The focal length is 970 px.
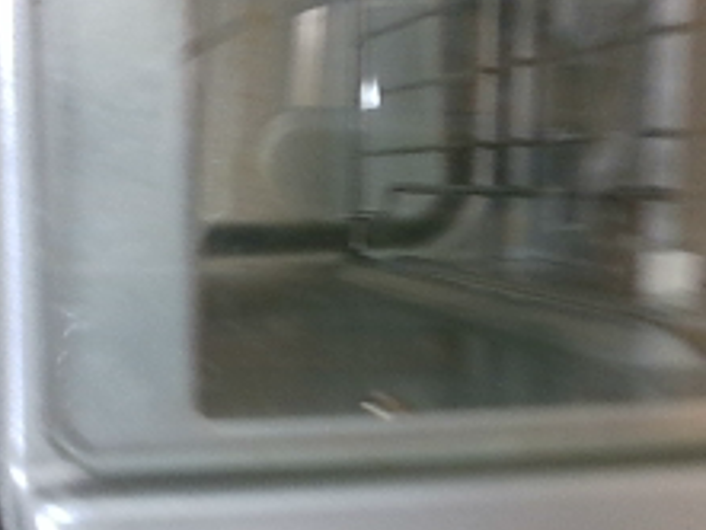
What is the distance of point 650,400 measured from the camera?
0.135 m

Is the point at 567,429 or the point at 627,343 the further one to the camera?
the point at 627,343

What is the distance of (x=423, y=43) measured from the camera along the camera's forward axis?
34.3 centimetres

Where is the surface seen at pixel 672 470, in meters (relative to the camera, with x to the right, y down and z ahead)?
(0.042, 0.027, 0.128)

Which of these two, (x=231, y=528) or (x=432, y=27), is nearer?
(x=231, y=528)

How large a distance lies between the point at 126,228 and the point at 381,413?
0.133 ft

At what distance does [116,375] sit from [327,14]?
0.234 m

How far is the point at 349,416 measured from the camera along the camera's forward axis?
0.127 meters

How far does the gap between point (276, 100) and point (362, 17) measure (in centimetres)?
4.1

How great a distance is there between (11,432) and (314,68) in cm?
23.0

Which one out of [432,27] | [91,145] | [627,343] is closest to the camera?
[91,145]

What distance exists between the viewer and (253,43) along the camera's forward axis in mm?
330

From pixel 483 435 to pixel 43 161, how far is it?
2.56 inches

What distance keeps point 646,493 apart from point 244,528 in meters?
0.052

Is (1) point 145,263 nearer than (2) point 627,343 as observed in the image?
Yes

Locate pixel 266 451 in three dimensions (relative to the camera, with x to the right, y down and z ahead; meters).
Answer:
(-0.011, 0.024, 0.124)

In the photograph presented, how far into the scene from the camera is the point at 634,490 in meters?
0.126

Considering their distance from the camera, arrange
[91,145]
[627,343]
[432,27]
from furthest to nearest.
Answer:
[432,27] > [627,343] > [91,145]

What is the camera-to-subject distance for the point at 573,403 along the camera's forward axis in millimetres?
133

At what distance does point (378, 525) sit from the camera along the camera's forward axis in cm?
12.2

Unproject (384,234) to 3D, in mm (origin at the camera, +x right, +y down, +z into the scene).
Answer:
(11, -11, 348)

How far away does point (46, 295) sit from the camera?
0.397 feet

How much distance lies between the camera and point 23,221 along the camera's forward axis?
120mm
